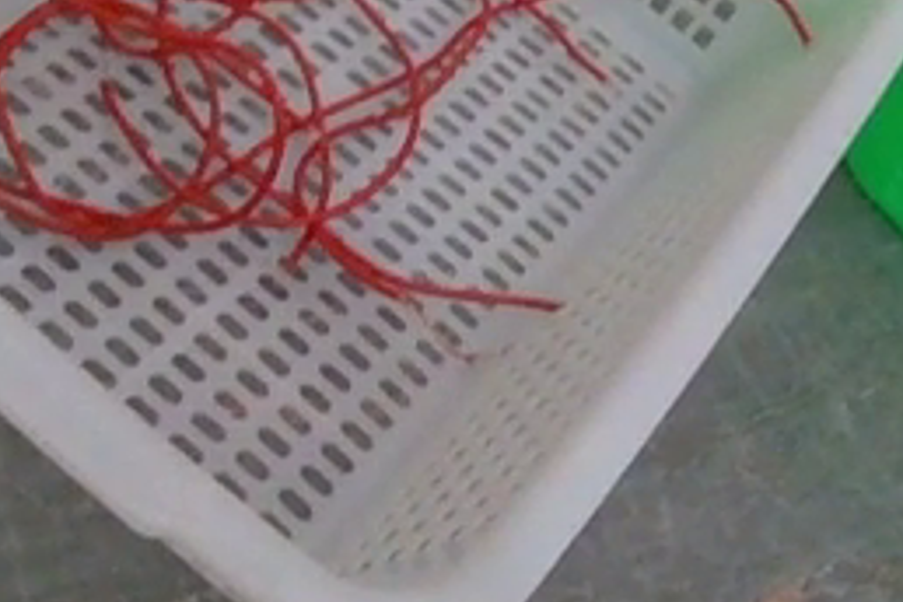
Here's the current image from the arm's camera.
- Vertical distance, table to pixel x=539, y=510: 10.6 cm
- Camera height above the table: 35.0 cm
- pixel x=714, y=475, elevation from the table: 0.0 cm
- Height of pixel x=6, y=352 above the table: 10.7 cm
